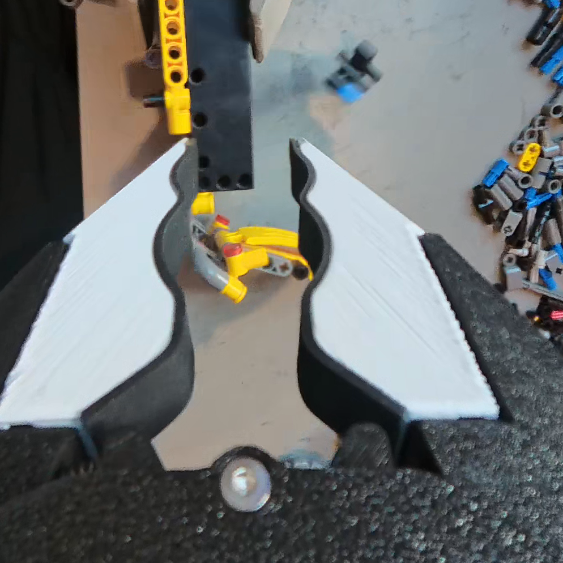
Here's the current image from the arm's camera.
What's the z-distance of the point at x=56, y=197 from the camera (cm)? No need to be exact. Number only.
32
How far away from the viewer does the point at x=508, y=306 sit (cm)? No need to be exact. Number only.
9
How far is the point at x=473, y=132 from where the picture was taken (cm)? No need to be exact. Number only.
24
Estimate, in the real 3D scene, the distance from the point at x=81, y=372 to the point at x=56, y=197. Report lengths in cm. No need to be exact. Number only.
29
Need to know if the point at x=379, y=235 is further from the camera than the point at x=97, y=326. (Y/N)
Y
